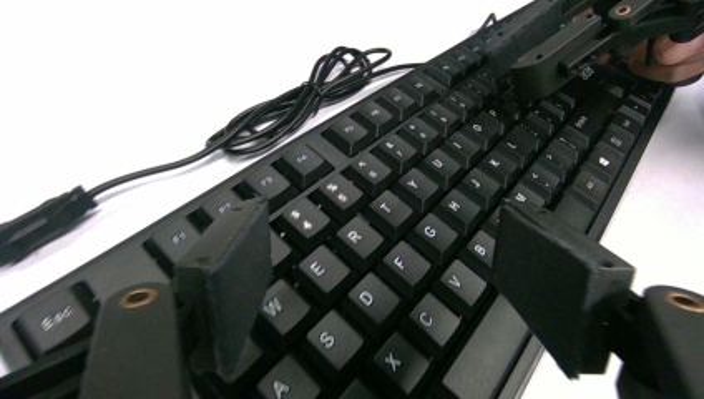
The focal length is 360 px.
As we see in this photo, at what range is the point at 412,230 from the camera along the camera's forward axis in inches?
5.56

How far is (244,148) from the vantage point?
0.562 feet

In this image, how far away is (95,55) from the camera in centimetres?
20.8

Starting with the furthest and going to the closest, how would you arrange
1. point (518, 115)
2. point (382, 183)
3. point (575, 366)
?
point (518, 115)
point (382, 183)
point (575, 366)

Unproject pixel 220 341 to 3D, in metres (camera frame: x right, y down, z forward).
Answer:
(-0.024, 0.026, 0.064)

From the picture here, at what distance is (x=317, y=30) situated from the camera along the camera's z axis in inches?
10.25

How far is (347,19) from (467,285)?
0.230 m

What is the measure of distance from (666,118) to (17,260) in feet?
1.212

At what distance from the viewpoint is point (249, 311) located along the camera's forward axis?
0.078 metres

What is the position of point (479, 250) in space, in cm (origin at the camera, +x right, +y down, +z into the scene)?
(4.9, 2.0, 14.0)

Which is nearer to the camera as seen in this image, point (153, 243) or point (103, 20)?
point (153, 243)

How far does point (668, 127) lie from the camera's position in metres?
0.243

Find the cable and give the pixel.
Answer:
(274, 107)

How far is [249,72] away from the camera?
0.717ft

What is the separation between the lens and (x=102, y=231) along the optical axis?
0.142m

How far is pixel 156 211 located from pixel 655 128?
0.285 m

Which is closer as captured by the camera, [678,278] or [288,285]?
[288,285]

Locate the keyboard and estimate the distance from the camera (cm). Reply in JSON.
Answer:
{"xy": [432, 167], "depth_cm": 16.2}

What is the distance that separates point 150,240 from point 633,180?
24.7 centimetres
